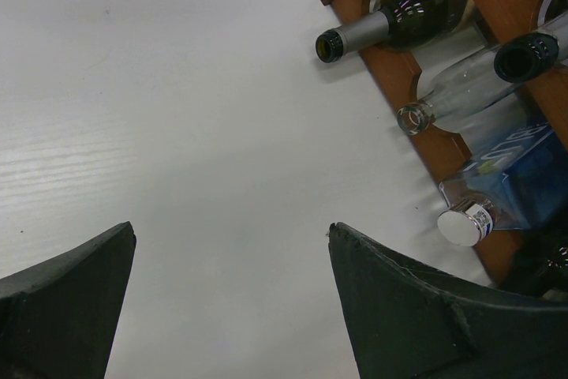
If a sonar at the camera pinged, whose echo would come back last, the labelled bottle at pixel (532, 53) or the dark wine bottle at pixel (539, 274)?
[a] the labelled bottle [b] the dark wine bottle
b
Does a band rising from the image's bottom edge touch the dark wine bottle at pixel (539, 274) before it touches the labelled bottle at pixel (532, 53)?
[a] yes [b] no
a
